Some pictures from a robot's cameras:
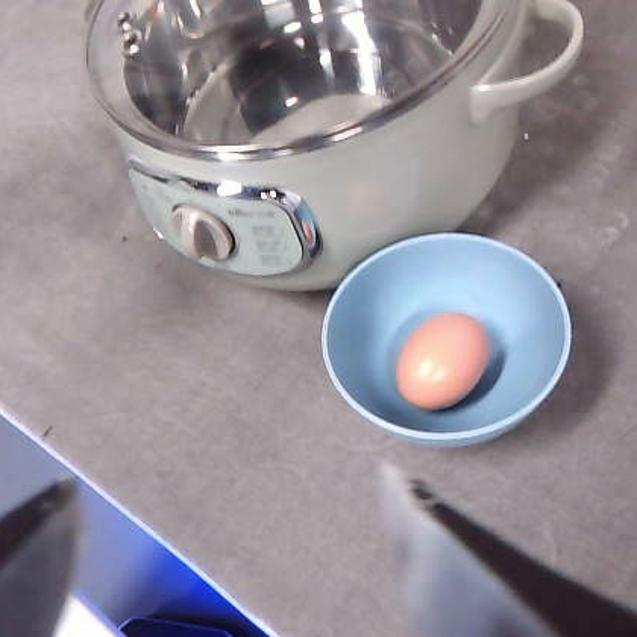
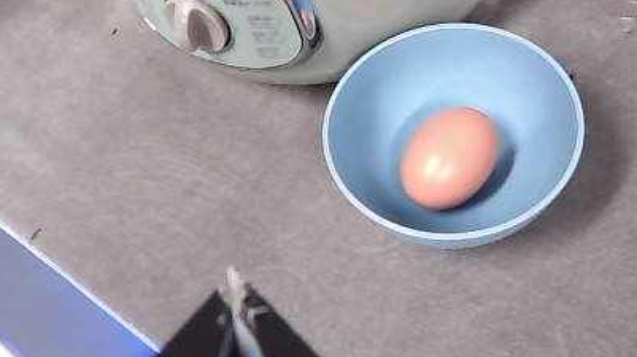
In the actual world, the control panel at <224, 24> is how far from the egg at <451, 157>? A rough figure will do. 135mm
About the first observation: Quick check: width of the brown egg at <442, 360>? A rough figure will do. 57mm
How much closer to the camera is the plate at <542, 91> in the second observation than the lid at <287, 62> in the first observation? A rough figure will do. 141mm
